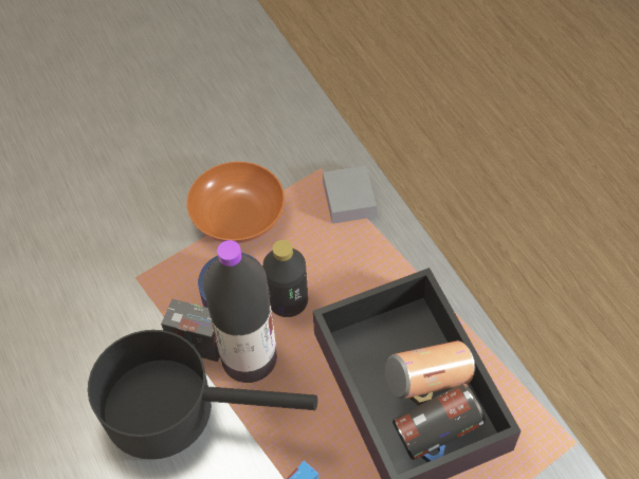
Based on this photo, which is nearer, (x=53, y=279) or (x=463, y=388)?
(x=463, y=388)

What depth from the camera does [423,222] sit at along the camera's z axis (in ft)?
8.756

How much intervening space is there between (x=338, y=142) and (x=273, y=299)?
0.379m

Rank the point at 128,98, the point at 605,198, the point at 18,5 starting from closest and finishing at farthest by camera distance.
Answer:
the point at 128,98 → the point at 18,5 → the point at 605,198

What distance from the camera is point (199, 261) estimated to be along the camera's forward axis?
1.618 meters

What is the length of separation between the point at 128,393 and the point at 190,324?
0.151 meters

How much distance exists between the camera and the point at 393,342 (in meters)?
1.520

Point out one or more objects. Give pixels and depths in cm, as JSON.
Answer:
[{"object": "bottle", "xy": [286, 279], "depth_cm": 146.2}, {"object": "bowl", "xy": [236, 202], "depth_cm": 168.0}, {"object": "box", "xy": [193, 327], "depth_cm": 145.1}, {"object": "pot", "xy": [164, 392], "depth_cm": 148.2}]

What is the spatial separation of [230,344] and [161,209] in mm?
385

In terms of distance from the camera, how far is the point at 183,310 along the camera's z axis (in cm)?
146.8

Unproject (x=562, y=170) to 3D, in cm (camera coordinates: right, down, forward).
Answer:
(70.6, -20.0, 275.9)

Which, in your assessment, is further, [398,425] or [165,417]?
[165,417]

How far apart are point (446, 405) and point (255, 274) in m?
0.334

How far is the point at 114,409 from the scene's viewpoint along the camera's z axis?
1.468 meters

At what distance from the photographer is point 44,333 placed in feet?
5.084

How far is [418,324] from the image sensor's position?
153.7 centimetres

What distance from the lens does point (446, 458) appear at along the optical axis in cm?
133.6

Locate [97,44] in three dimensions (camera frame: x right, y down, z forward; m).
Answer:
(-0.439, -0.386, 1.909)
